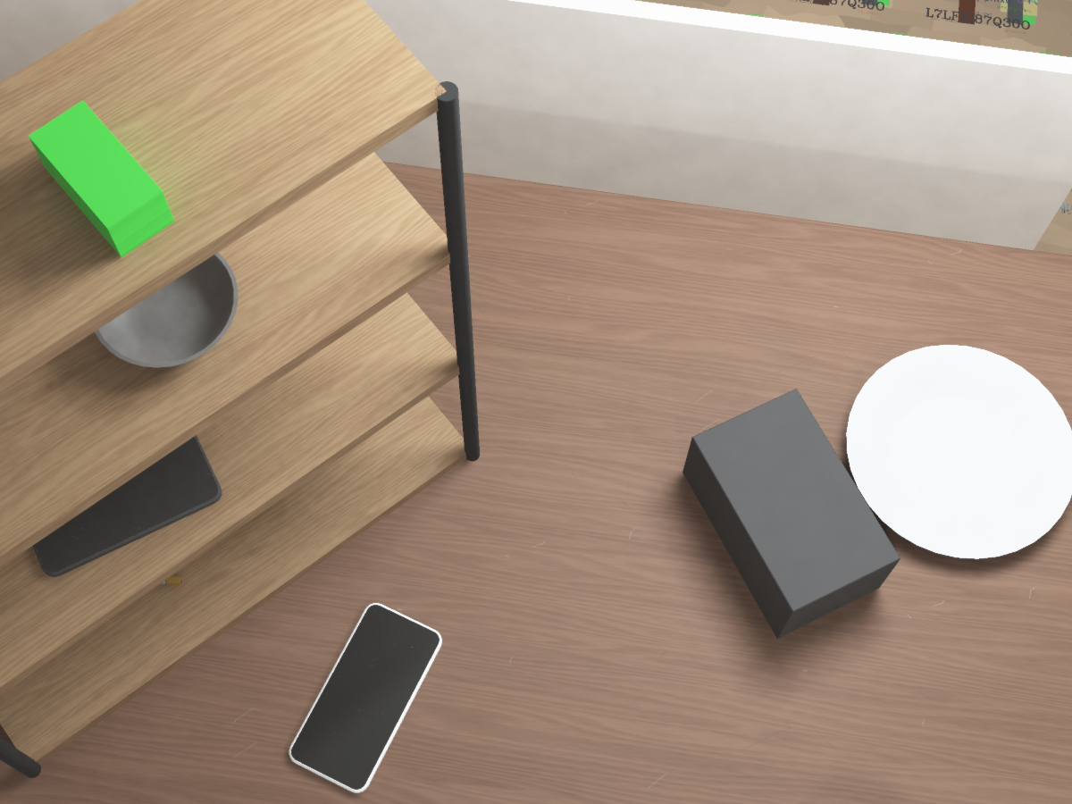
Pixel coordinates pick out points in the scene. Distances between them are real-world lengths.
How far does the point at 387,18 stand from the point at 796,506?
2.243 ft

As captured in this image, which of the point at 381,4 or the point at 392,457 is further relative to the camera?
the point at 381,4

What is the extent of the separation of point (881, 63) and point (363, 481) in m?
0.676

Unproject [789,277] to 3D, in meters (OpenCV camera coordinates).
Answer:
(0.257, -0.126, 1.587)

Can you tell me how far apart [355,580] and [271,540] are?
8.7cm

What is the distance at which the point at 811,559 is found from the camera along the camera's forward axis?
1.373m

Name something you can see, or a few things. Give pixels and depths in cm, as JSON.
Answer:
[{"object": "box", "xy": [788, 513], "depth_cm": 139.0}, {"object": "block", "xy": [102, 178], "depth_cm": 88.7}]

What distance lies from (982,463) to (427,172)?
631 mm

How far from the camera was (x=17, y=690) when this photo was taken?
1397 millimetres

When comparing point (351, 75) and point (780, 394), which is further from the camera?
point (780, 394)

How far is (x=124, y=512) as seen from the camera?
1.249m

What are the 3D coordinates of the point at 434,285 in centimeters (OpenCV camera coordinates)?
(-10.2, -11.8, 157.9)

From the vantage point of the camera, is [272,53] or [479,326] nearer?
[272,53]

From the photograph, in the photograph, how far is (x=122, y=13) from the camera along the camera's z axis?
38.34 inches

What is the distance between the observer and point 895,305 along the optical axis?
1.576 metres

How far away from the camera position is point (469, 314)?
1.221m

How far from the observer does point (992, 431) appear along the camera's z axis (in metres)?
1.518

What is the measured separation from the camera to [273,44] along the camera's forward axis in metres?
0.966
